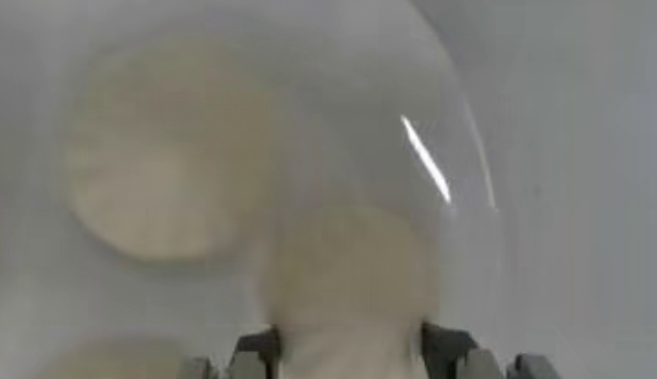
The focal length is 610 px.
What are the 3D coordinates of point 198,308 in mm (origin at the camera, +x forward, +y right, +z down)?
(258, -56, 51)

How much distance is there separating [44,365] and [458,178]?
0.182 metres

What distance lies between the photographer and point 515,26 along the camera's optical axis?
0.966 feet

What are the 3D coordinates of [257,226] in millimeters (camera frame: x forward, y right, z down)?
(260, -31, 16)

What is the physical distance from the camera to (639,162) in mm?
323

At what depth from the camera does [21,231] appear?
8.49 inches

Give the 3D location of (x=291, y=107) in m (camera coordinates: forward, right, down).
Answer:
(0.256, -0.016, -0.035)

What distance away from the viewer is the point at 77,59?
0.725 feet

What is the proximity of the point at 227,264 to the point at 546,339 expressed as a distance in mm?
165

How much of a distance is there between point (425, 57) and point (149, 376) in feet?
0.581

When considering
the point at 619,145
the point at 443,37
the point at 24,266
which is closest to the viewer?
the point at 24,266

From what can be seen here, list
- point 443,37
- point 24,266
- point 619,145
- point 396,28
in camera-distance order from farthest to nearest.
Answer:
1. point 619,145
2. point 443,37
3. point 396,28
4. point 24,266

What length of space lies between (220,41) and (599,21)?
7.84 inches

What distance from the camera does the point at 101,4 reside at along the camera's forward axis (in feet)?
0.724

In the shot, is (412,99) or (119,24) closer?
(119,24)

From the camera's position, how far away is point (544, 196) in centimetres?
30.0

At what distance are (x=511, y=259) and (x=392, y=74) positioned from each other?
0.110 metres

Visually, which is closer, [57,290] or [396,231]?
[57,290]

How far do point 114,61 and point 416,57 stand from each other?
12.2cm

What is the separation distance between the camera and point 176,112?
0.252 m

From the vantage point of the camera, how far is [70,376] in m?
0.237

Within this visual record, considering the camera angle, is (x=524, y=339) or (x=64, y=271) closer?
(x=64, y=271)

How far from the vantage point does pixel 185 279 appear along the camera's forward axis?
0.793 feet
